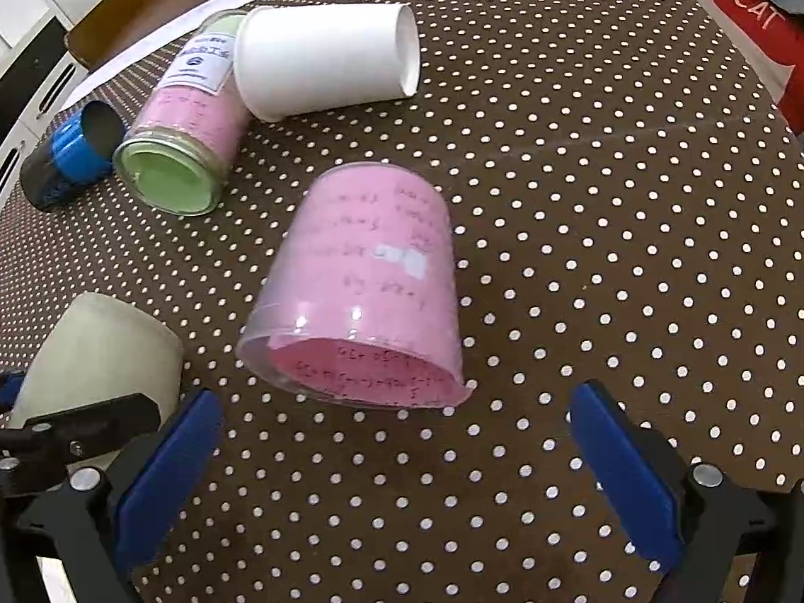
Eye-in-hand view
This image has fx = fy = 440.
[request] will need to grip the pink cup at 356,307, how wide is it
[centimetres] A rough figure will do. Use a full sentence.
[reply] The span of the pink cup at 356,307 from edge to edge is 6 cm.
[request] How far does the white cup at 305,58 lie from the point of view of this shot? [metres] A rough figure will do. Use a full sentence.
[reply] In this image, the depth of the white cup at 305,58 is roughly 0.20 m.
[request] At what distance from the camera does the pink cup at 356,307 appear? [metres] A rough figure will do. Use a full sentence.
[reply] The pink cup at 356,307 appears at a camera distance of 0.11 m.
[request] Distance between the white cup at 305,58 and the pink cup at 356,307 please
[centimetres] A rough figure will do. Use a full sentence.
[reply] The pink cup at 356,307 lies at a distance from the white cup at 305,58 of about 15 cm.
